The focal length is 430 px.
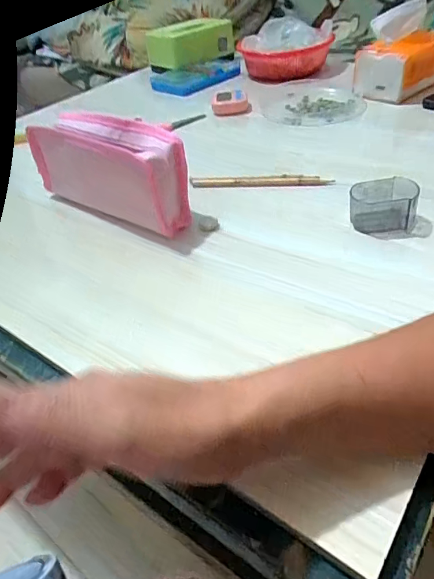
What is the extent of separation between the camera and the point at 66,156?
0.451m

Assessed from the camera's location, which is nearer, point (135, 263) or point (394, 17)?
point (135, 263)

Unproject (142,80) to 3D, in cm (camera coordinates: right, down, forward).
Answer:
(-14.4, -40.5, 83.3)

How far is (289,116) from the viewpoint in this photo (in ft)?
2.091

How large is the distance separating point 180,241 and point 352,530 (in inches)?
11.35

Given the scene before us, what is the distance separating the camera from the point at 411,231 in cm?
38.7

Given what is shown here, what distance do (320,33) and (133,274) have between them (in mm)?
689

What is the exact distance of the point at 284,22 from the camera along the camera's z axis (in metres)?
0.744

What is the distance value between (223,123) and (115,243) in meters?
0.328

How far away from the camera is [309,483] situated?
8.92 inches

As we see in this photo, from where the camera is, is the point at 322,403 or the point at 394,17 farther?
the point at 394,17

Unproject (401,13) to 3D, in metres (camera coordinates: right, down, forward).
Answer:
(0.264, -0.396, 0.615)

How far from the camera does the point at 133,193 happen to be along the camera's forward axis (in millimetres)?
415

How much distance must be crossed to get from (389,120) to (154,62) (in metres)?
0.588

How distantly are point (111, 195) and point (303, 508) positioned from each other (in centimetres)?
34.1

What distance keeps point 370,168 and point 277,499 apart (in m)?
0.394

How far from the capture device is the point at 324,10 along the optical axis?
1678 mm

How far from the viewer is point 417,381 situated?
0.211 meters

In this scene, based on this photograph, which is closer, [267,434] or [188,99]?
[267,434]

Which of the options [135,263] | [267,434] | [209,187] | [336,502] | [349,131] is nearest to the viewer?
[267,434]

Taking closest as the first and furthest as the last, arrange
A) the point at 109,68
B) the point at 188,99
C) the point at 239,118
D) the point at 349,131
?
the point at 349,131 → the point at 239,118 → the point at 188,99 → the point at 109,68

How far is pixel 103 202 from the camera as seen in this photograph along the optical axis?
459mm

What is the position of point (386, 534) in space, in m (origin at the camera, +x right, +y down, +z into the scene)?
(0.081, 0.117, 0.206)
